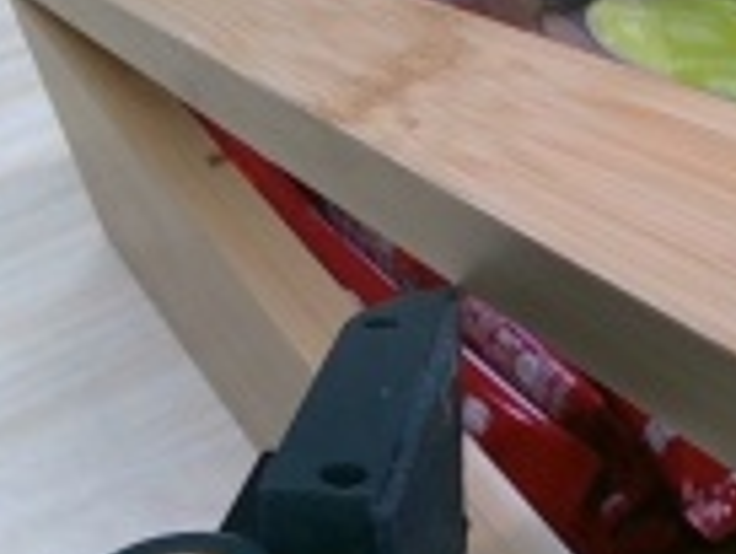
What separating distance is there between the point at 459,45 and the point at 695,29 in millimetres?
109

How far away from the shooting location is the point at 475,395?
17.8 cm

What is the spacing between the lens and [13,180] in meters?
0.33

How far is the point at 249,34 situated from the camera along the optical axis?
162 millimetres

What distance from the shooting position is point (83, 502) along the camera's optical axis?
10.06 inches

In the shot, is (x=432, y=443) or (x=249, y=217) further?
(x=249, y=217)

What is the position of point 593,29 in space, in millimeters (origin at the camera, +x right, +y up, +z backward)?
(44, 48, -223)

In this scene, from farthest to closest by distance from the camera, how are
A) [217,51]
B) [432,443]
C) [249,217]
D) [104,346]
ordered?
1. [104,346]
2. [249,217]
3. [217,51]
4. [432,443]

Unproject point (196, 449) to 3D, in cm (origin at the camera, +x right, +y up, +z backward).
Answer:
(-3.6, -3.7, -26.1)

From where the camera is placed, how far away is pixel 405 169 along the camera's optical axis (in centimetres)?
10.3

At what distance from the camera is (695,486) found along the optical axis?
154 millimetres

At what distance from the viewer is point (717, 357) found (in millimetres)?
75

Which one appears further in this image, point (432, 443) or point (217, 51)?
point (217, 51)

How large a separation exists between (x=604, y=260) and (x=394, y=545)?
0.085ft

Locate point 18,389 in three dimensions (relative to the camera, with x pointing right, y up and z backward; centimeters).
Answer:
(-7.7, -2.6, -28.0)

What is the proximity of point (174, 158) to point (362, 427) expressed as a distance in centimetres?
13.5

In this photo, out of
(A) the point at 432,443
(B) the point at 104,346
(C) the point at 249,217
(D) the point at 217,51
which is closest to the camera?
(A) the point at 432,443

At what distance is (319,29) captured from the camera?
0.504 feet

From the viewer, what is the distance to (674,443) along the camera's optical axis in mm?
158

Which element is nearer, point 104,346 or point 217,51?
point 217,51

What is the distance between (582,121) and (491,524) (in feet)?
0.22

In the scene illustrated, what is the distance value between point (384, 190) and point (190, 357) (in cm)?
17.3

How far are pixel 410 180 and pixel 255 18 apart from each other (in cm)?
7.2
